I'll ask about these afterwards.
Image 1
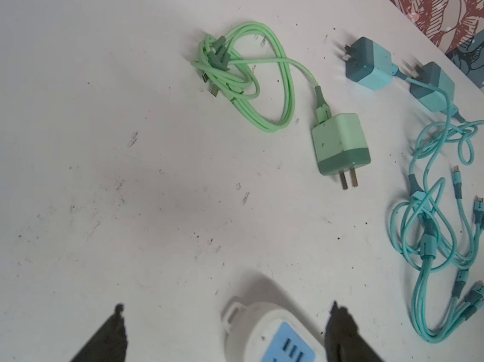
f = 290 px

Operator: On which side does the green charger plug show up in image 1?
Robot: right
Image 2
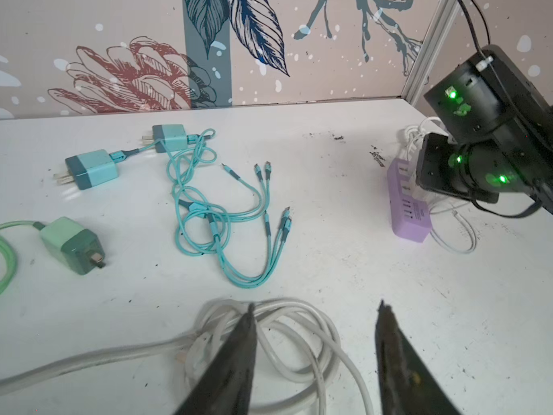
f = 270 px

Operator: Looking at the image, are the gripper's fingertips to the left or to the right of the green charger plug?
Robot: right
